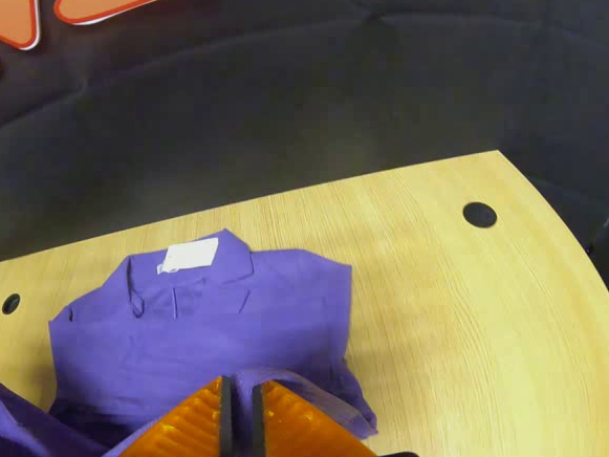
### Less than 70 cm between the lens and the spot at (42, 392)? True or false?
true

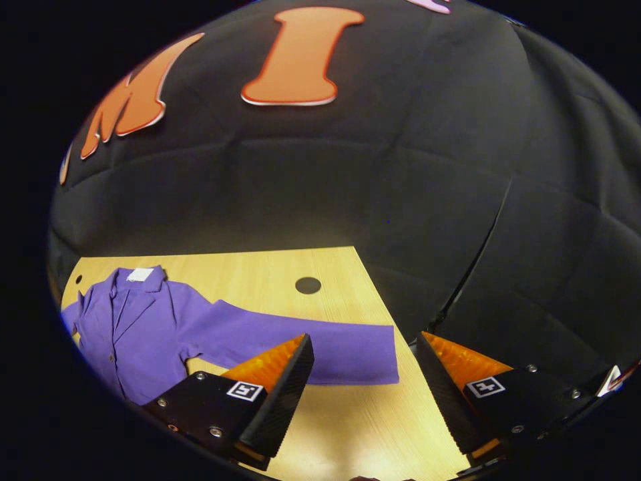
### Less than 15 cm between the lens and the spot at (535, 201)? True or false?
false

